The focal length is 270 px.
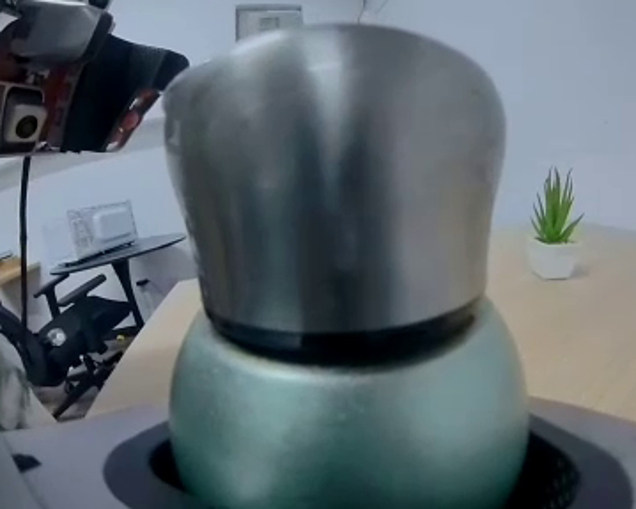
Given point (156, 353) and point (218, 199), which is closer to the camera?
point (218, 199)

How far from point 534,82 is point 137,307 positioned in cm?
226.5

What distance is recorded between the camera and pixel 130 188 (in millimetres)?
1729

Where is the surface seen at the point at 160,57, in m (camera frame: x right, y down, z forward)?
(-0.109, -0.131, 0.147)

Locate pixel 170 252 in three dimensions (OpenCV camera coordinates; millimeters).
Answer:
(-1118, -19, 1942)

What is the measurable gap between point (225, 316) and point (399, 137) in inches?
2.21

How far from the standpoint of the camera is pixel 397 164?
0.176 feet

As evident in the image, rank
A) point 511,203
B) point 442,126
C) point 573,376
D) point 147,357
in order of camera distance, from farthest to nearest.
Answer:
point 511,203 > point 147,357 > point 573,376 > point 442,126

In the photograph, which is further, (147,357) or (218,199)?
(147,357)

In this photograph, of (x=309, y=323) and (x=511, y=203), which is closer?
(x=309, y=323)

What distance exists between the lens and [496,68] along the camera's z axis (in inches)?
31.02

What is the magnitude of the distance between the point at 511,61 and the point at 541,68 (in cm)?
14.2

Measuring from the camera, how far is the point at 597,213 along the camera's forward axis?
53.5 cm

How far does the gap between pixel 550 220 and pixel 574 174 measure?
648 mm

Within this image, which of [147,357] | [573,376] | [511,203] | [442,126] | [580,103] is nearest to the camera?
[442,126]

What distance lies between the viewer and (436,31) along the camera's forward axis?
1041 mm

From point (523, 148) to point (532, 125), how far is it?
90 mm

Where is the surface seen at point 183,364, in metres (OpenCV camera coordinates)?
(-0.037, 0.029, 0.066)

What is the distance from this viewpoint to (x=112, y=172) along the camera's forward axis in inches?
65.70

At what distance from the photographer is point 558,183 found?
23.8cm

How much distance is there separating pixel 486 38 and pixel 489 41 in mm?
27

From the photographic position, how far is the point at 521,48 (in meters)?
0.657

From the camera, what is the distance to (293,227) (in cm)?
5.6
